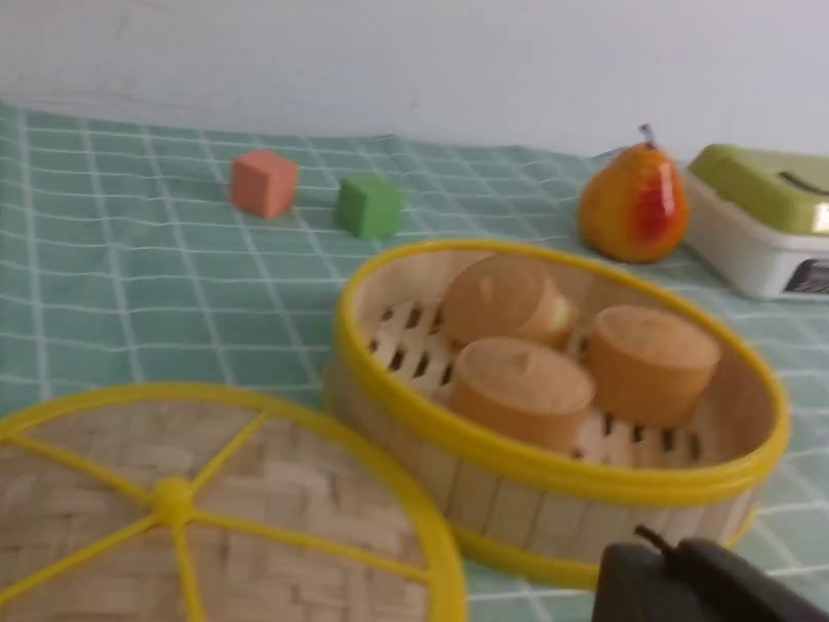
To get rid of the lid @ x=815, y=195 with a single half-width crop, which side should I cut away, right or left?
1: left
2: right
2
Which vertical rule-of-thirds line is the lid nearer to: right or left?
1: right
2: left
1
